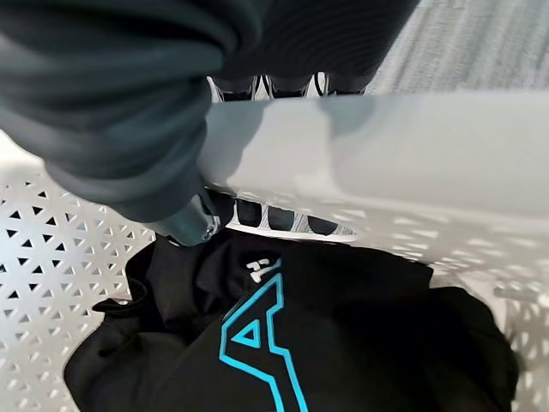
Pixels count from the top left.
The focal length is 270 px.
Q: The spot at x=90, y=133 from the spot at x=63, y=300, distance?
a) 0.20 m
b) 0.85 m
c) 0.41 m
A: a
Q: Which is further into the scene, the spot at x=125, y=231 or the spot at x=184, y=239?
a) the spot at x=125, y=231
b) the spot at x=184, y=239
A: a
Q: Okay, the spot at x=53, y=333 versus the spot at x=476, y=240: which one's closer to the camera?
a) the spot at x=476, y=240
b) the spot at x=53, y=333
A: a
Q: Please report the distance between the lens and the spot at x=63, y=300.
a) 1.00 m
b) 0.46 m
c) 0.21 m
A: c
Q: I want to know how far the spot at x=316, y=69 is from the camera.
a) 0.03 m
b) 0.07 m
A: b
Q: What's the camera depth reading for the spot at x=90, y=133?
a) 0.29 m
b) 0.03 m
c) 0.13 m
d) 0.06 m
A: d
